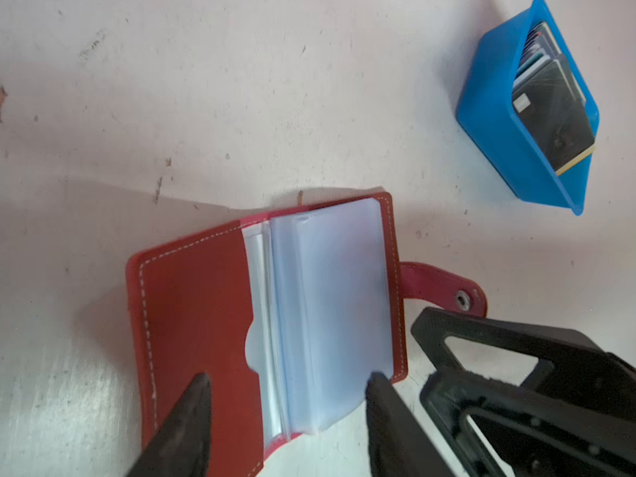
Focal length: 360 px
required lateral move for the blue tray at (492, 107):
right
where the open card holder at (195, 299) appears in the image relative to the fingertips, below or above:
above
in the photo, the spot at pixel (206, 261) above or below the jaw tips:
above
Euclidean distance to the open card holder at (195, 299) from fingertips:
57mm
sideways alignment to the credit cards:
right by 183mm
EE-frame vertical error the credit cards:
up by 21mm
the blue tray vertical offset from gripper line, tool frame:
up by 29mm
